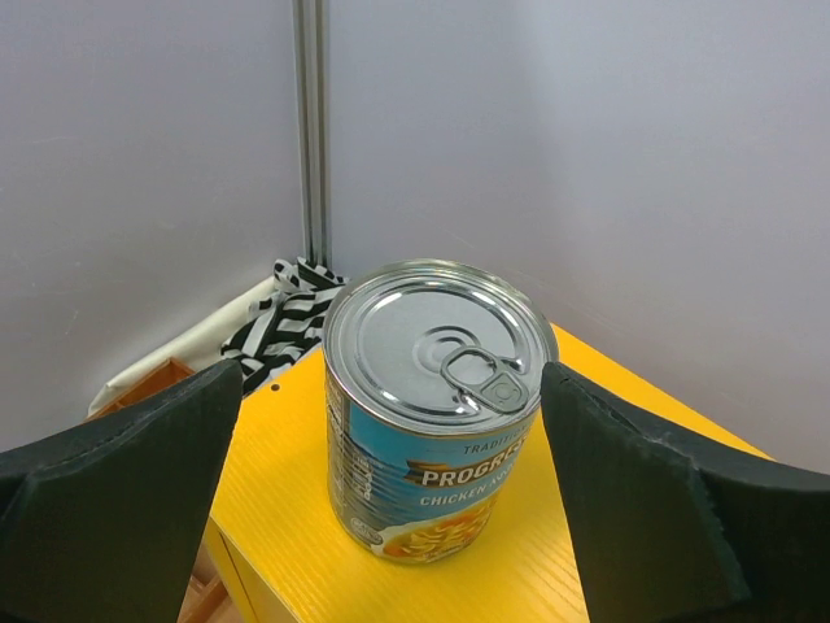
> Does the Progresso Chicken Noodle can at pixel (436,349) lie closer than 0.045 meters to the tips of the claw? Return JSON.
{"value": true}
